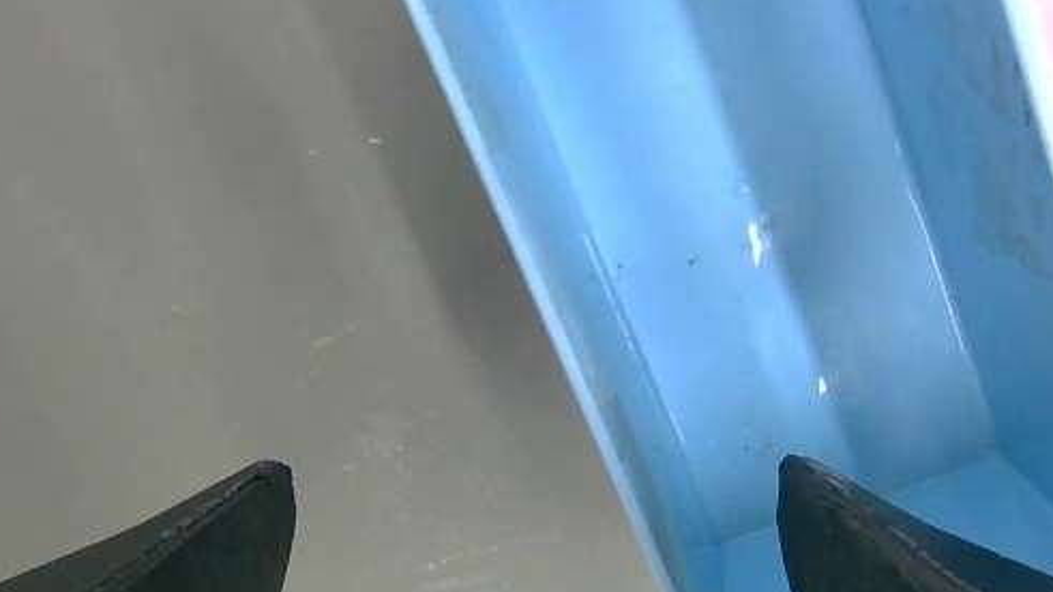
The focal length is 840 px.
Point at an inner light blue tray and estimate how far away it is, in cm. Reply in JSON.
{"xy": [732, 76], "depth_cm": 17.7}
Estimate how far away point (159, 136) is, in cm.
19.6
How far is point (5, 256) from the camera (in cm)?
20.8
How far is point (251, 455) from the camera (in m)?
0.215
